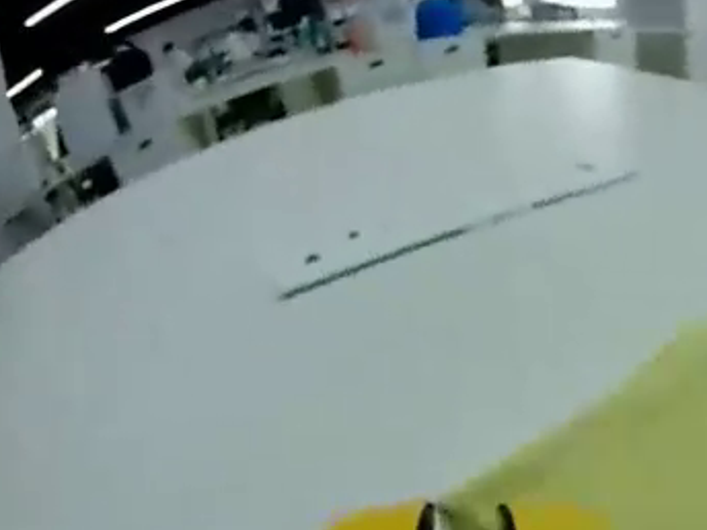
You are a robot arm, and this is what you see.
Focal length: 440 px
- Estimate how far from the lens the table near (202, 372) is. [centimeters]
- about 22.9 centimeters
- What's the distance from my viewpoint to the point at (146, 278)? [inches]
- about 14.3 inches
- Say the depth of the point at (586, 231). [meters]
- about 0.244 meters
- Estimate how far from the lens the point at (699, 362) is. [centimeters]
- about 13.5 centimeters
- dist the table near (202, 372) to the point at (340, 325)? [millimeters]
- about 83 millimeters
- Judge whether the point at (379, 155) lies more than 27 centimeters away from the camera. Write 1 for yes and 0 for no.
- 1
